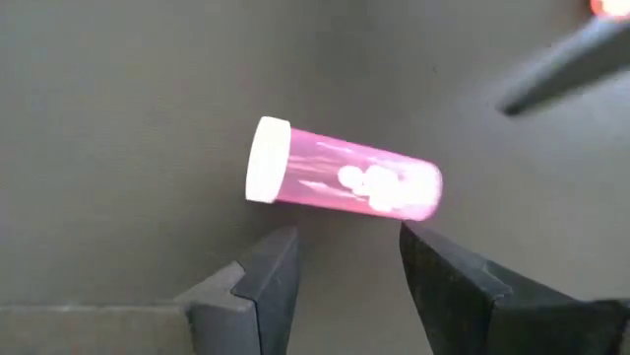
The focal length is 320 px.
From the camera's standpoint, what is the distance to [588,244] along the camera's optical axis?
16.6cm

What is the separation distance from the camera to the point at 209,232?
0.11 metres

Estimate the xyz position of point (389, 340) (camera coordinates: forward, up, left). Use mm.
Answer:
(130, -65, -29)

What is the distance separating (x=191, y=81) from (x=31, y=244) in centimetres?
6.8

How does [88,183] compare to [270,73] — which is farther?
[270,73]

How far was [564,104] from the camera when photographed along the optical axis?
16.5 centimetres

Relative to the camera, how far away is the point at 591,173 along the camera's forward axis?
169 mm

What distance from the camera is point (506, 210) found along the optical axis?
0.15m

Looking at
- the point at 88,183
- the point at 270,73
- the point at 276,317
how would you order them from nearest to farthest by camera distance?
the point at 276,317
the point at 88,183
the point at 270,73

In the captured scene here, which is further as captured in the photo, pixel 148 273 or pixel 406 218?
pixel 406 218

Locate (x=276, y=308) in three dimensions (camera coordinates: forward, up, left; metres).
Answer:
(0.077, -0.031, 0.010)

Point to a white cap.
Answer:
[268, 160]

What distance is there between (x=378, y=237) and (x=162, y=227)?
80mm

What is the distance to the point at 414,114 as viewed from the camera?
0.14 metres

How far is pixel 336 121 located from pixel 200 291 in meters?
0.08

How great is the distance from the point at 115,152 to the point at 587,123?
22.2cm

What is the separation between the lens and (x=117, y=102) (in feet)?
0.34

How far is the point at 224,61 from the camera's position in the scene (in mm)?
114
